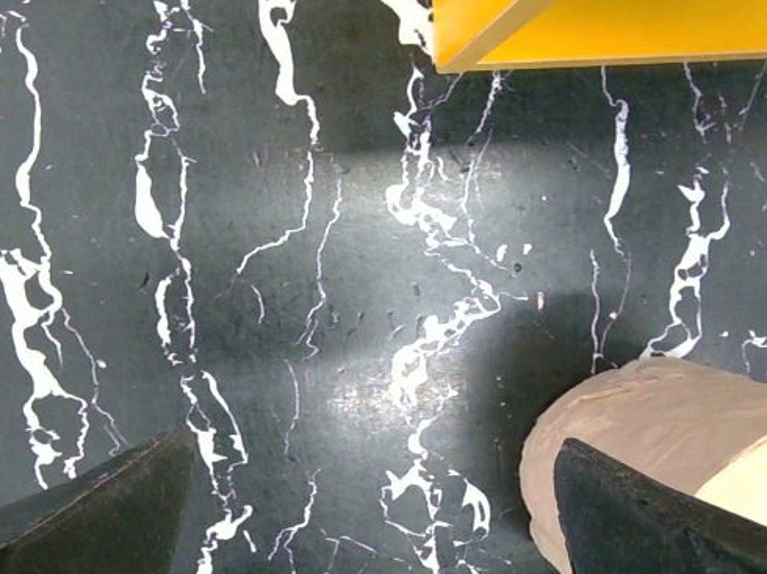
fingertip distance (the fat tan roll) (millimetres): 122
